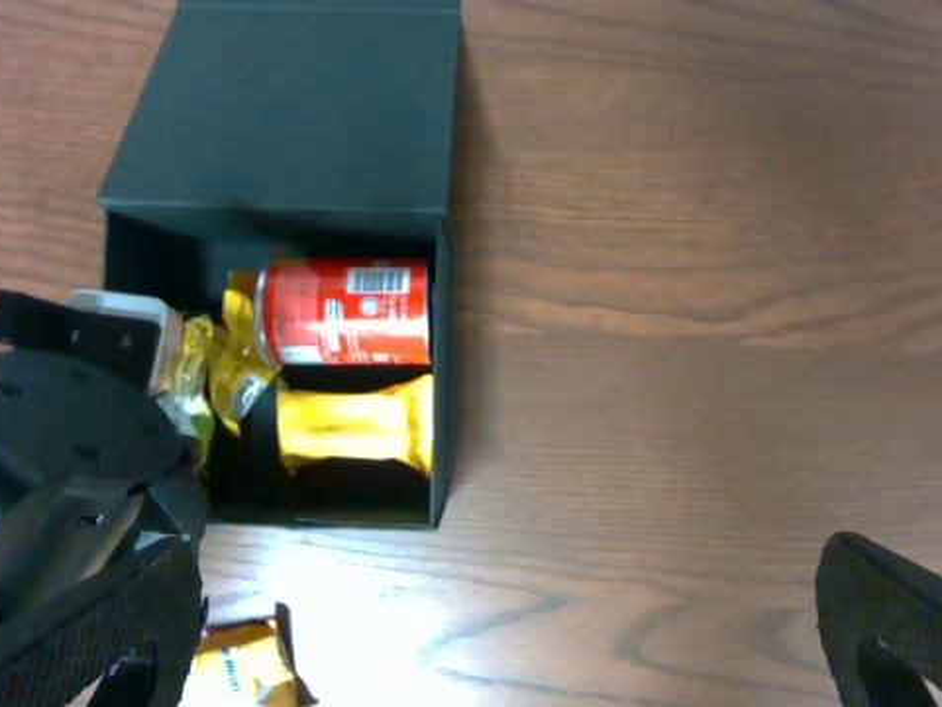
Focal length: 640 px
if the hand moves 0.36 metres straight ahead, does it still fall short of the yellow snack packet located at (354,425)
Reply YES or NO. -> NO.
Is the fingertip distance to the box located at (283,158) shorter than 0.2 metres? Reply YES or NO. -> NO.
Does reaching the yellow snack packet located at (354,425) mean moving the hand left or right? -> left
